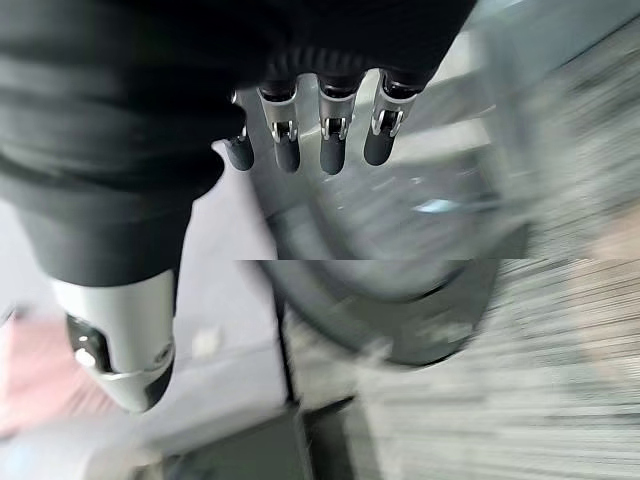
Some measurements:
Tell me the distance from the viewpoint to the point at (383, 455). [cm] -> Its depth is about 86.7 cm.
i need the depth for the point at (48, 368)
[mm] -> 921 mm, roughly.
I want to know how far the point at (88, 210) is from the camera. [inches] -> Estimated at 2.4 in.
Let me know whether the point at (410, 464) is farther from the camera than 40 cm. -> yes
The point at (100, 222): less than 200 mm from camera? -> yes
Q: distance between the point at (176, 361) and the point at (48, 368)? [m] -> About 0.350 m apart.
